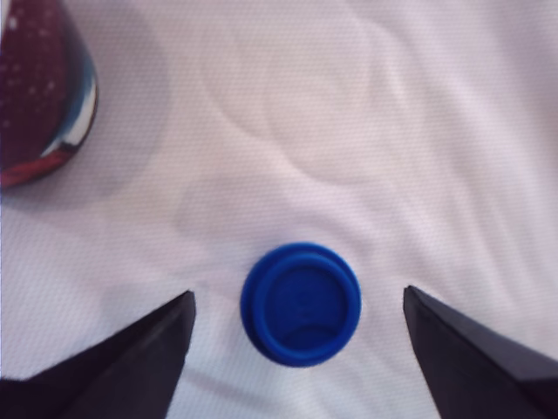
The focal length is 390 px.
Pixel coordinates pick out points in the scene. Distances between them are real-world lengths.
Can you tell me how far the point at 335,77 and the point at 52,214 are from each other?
12.9 centimetres

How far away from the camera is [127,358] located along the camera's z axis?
0.090 metres

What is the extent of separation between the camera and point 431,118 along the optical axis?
185mm

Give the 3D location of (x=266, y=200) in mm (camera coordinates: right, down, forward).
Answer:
(-7, -3, 171)

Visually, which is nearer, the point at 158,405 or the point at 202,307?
the point at 158,405

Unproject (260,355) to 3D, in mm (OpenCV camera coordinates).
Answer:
(-10, 65, 174)

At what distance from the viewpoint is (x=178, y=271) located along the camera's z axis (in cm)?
16.5

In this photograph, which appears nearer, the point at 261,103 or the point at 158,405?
the point at 158,405

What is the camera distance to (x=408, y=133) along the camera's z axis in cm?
18.3

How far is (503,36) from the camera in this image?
0.620 ft

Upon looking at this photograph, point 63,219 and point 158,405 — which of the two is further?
point 63,219

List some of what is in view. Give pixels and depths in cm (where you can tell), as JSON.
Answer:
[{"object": "red coffee cup", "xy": [39, 96], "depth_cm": 9.8}, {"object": "white cloth", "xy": [392, 131], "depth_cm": 18.2}, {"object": "blue coffee capsule", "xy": [301, 303]}]

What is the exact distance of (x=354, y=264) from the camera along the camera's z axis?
7.08 inches

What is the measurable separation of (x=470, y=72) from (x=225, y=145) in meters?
0.121

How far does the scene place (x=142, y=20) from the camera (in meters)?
0.158

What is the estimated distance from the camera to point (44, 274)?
0.154 m

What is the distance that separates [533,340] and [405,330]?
7.1cm

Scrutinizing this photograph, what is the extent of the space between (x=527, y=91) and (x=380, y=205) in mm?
94
